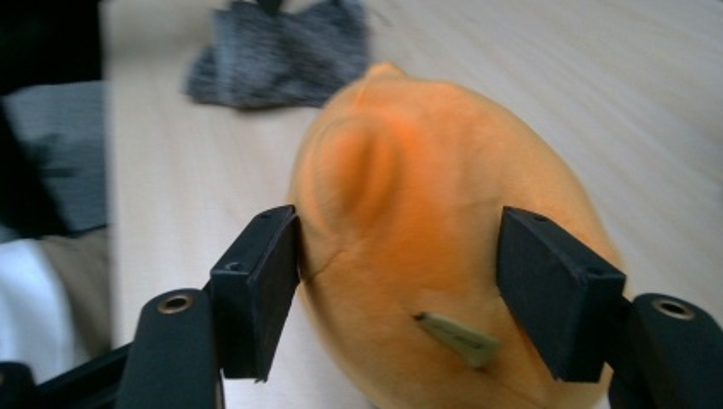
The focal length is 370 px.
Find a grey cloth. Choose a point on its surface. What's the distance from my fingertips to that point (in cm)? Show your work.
Where the fingertips would meet: at (390, 233), depth ≈ 11.2 cm
Grey cloth: at (278, 46), depth ≈ 27.3 cm
Ahead = object depth − fingertip depth = 27.3 − 11.2 = 16.1 cm
Right of the fingertips ≈ -6.9 cm
Down from the fingertips ≈ -12.6 cm
Straight-line distance = √(ahead² + right² + down²) = √(16.1² + (-6.9)² + (-12.6)²) = 21.6 cm
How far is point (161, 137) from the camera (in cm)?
27.9
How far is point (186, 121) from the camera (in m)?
0.29
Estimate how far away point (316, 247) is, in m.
0.10
